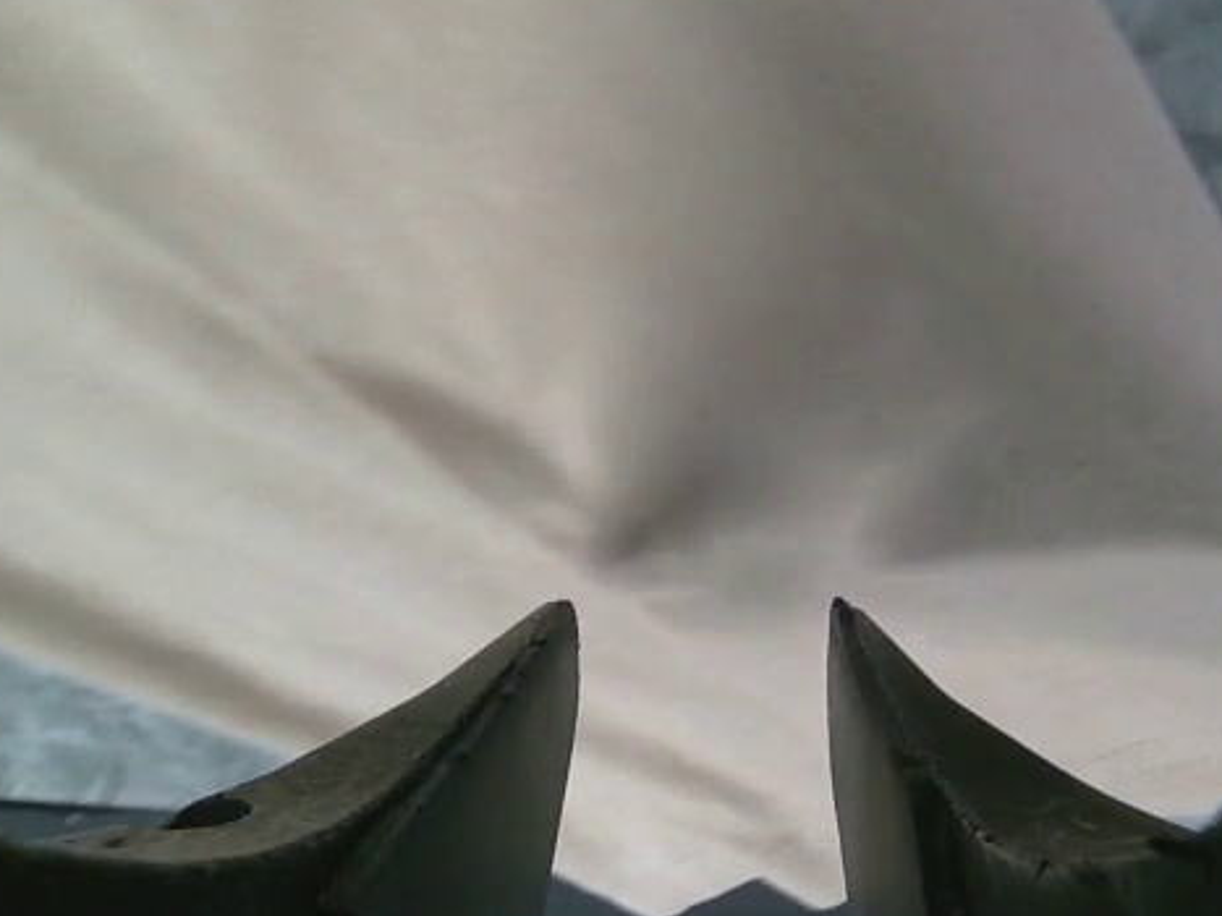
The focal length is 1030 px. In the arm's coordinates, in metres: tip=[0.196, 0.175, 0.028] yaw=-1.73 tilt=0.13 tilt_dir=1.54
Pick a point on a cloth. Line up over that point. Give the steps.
Cloth: at (621, 519)
Spot straight below the gripper: (714, 546)
Offset right in the image ~ -0.014 m
Offset up in the image ~ 0.006 m
Image right, in the arm's axes = (cos(yaw), sin(yaw)) = (cos(-1.73), sin(-1.73)) = (-0.159, -0.987)
Image up, in the arm's axes = (-sin(yaw), cos(yaw)) = (0.987, -0.159)
Move = offset right * image right + offset up * image up = -0.014 * (-0.159, -0.987) + 0.006 * (0.987, -0.159) = (0.008, 0.013) m
Goal = tip + move = (0.196, 0.175) + (0.008, 0.013) = (0.204, 0.188) m
Distance to move = sqrt(0.008**2 + 0.013**2) = 0.015 m
Already lined up (within 0.02 m)? 0.015 < 0.02, so yes
